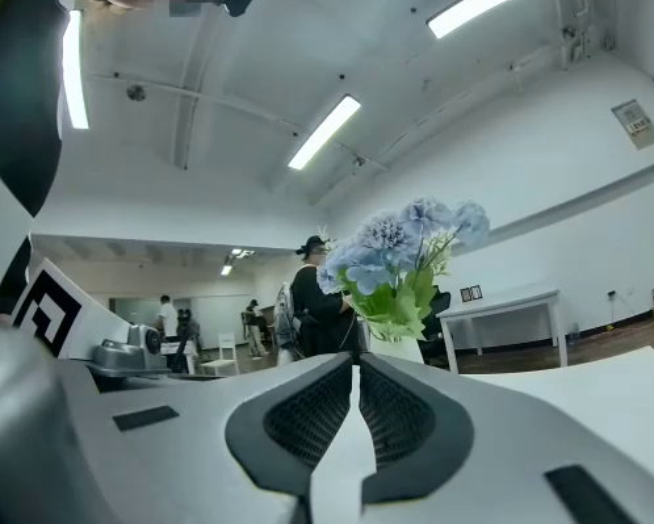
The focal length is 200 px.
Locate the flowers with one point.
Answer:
[403, 240]

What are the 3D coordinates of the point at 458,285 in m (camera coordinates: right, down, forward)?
(1.693, 0.325, 2.217)

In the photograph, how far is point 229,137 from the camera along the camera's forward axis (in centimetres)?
241.5

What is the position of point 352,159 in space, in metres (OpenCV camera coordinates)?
(0.386, -1.680, 2.994)

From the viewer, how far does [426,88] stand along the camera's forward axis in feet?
5.732

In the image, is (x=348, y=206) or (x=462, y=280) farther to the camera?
(x=348, y=206)

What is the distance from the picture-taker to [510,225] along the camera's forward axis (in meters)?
1.657

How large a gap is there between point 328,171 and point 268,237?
1541mm

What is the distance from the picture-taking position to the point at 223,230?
2.938m

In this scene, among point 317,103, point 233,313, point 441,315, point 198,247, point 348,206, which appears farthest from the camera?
point 233,313

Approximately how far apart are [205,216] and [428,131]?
3.513 m

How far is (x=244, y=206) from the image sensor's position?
320.5 centimetres

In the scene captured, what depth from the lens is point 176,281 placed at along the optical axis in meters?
5.300

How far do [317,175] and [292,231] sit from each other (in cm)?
111.4

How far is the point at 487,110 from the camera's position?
1.620m

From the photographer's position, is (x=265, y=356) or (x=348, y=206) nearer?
(x=348, y=206)

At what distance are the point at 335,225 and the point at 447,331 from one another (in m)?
3.024

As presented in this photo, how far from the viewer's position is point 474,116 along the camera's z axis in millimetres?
1771
